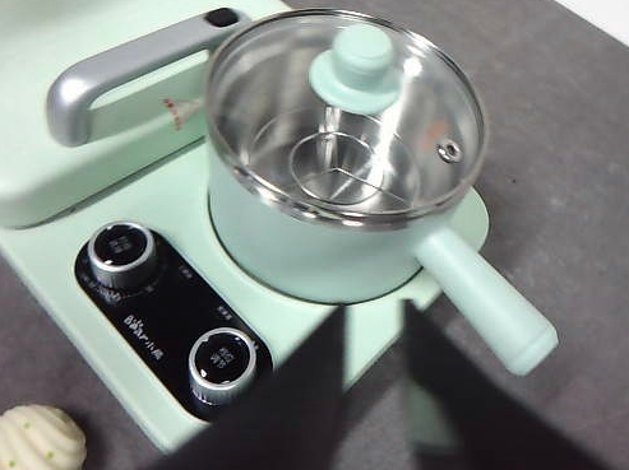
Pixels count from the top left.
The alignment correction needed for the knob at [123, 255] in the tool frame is 5.3 inches to the left and 3.0 inches down.
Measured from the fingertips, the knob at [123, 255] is 9.1 inches away.
